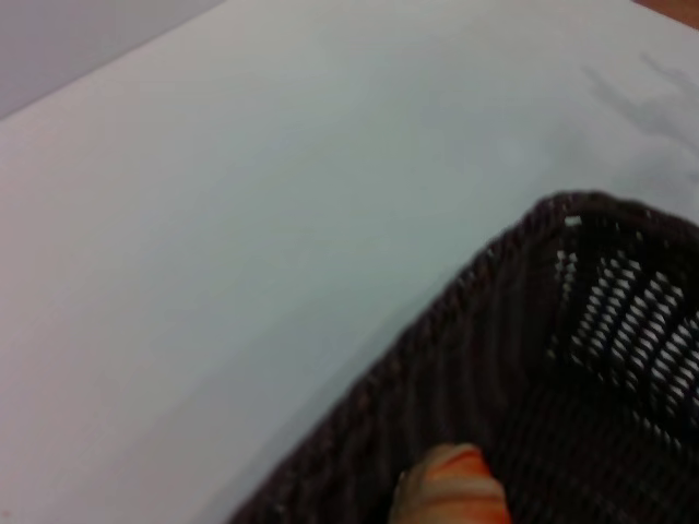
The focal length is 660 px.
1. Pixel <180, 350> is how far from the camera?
394 millimetres
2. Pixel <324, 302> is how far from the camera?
415 millimetres
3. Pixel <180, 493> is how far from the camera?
344 millimetres
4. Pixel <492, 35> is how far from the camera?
580 millimetres
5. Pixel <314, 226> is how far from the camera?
451 millimetres
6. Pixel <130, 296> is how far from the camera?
416 millimetres
